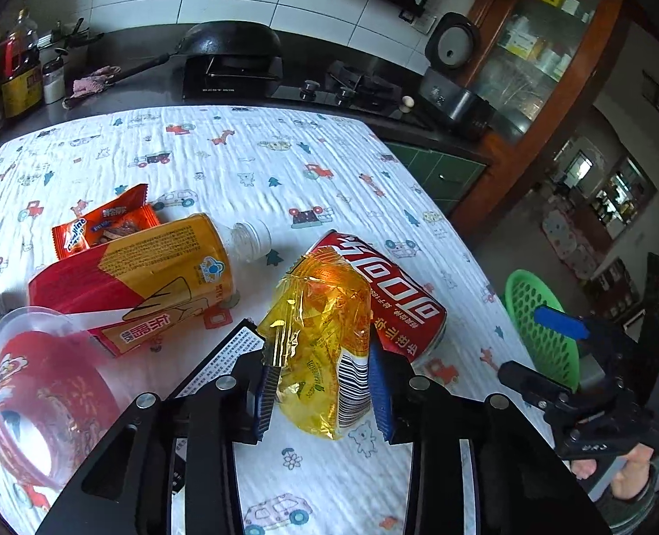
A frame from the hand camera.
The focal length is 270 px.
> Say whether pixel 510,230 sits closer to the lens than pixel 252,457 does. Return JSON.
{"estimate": false}
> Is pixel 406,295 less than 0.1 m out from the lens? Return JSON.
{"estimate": false}
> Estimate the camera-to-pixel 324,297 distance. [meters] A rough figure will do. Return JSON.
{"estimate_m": 0.12}
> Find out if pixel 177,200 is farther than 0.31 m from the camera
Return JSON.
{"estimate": false}
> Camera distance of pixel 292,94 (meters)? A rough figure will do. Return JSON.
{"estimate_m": 0.56}
